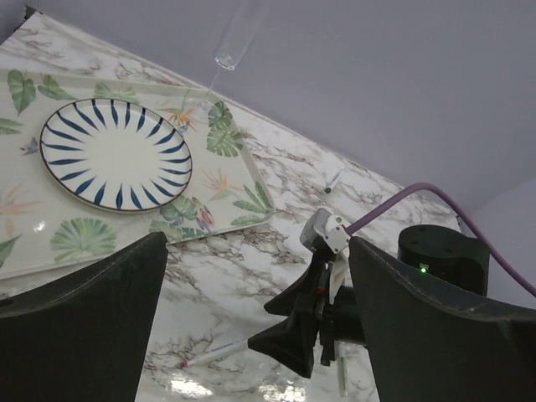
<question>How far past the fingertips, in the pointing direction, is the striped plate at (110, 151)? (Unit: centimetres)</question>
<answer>approx. 28.2 centimetres</answer>
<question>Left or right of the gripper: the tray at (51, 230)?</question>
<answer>left</answer>
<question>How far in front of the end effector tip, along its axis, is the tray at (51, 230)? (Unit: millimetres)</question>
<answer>approx. 144 millimetres</answer>
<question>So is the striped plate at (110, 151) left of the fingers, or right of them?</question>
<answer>left</answer>
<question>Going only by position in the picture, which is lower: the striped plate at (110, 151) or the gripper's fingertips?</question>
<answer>the gripper's fingertips</answer>
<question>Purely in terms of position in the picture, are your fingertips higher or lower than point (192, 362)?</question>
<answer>higher</answer>
